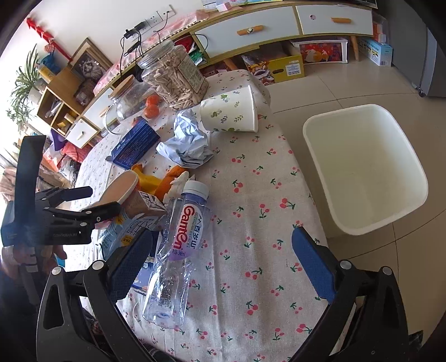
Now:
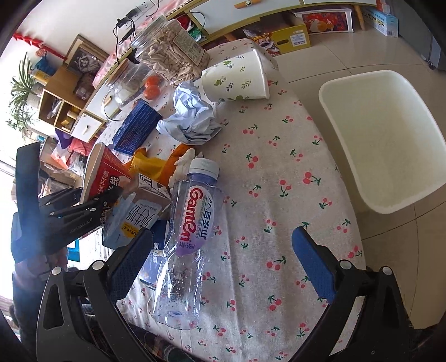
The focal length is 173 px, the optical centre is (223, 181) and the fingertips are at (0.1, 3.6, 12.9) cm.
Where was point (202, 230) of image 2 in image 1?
[192, 241]
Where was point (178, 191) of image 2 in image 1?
[173, 207]
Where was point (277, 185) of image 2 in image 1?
[258, 208]
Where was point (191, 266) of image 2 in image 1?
[180, 271]
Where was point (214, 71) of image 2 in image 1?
[211, 104]
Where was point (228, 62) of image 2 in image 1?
[225, 96]
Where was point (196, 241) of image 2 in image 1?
[187, 249]
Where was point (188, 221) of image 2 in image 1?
[181, 232]
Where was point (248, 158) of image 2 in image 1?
[234, 183]
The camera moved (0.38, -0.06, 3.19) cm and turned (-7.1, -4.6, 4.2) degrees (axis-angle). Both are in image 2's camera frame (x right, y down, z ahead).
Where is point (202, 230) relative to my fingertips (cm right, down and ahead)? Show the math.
In image 1: (192, 241)
Lens distortion: too large to triangulate
Estimated depth ≈ 14.3 cm
Right of the camera ≈ -1.8 cm
Down from the camera ≈ 4.2 cm
From the fingertips = (right, down, depth) - fingertips = (-1.8, 4.2, 14.3) - (0.1, 3.6, 12.9) = (-1.9, 0.6, 1.4) cm
Between the fingers? maybe
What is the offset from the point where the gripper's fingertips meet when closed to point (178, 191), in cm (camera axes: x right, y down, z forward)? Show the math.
In image 1: (173, 207)
Lens distortion: small
Without the rotation = (173, 207) rotated by (7.1, 4.6, -4.2) degrees = (189, 188)
Parallax in x = 189 - 178 = 11 px
Pixels from centre = 189 - 223 = -34 px
Depth = (focal length · move right - pixels from centre · move ahead) / parallax = (173 · 0.38 - (-34) · 3.19) / 11 = (65.74 - (-108.46)) / 11 = 174.2 / 11 = 15.8 cm
Right of the camera = (x - centre x) · depth / focal length = (178 - 223) · 15.8 / 173 = -4.1 cm
Down from the camera = (y - centre y) · depth / focal length = (191 - 181) · 15.8 / 173 = 0.9 cm
From the fingertips = (right, down, depth) - fingertips = (-4.1, 0.9, 15.8) - (0.1, 3.6, 12.9) = (-4.2, -2.7, 2.9) cm
Between the fingers? no
